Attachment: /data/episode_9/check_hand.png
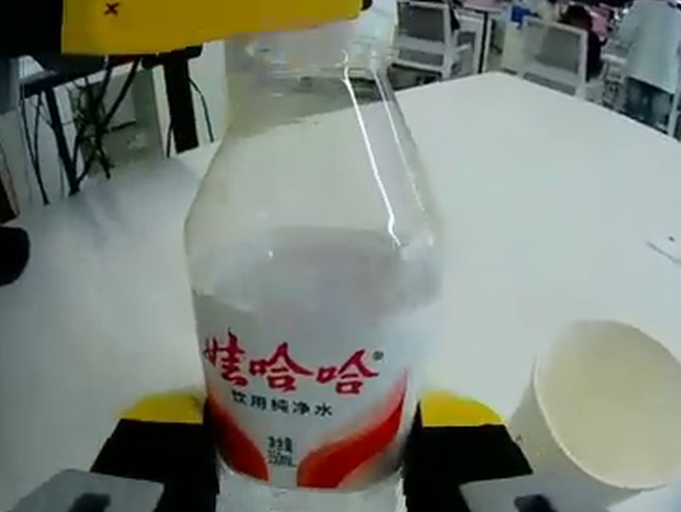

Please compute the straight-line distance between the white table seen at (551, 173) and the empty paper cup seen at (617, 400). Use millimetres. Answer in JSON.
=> {"value_mm": 352}
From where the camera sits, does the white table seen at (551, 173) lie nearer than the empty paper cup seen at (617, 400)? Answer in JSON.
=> {"value": false}
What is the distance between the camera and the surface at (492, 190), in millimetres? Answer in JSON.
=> {"value_mm": 363}
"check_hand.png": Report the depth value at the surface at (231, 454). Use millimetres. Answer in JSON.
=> {"value_mm": 84}
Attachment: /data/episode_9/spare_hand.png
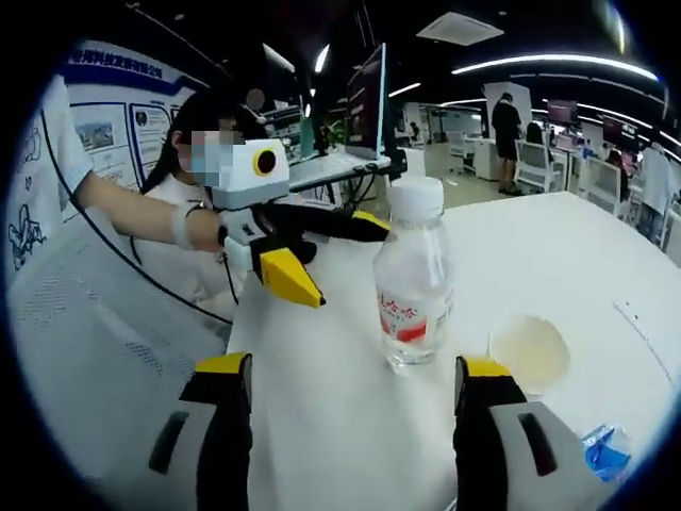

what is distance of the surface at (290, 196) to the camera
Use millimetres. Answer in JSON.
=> {"value_mm": 240}
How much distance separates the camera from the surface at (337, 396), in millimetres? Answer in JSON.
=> {"value_mm": 188}
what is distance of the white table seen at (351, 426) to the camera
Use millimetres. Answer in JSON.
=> {"value_mm": 159}
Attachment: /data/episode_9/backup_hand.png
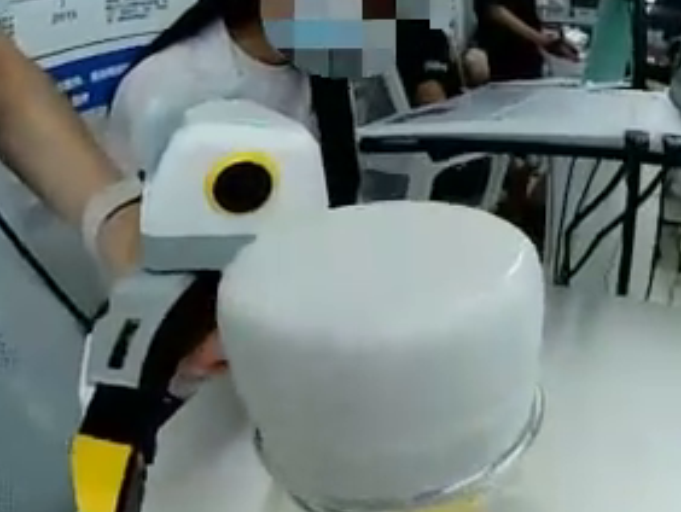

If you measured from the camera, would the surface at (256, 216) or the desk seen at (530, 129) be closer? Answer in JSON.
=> {"value": "surface at (256, 216)"}
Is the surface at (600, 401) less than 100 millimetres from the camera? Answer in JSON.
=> {"value": false}
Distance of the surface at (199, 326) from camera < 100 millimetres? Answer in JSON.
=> {"value": false}
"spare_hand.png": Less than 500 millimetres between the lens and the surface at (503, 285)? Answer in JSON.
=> {"value": true}
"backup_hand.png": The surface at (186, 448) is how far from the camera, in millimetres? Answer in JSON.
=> {"value_mm": 283}
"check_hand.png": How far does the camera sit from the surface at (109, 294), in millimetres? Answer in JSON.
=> {"value_mm": 229}
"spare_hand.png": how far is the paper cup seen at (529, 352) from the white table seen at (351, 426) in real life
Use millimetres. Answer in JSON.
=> {"value_mm": 203}
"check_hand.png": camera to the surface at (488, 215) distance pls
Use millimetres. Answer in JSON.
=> {"value_mm": 329}
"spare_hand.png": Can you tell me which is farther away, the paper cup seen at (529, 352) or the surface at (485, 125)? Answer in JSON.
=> {"value": "surface at (485, 125)"}
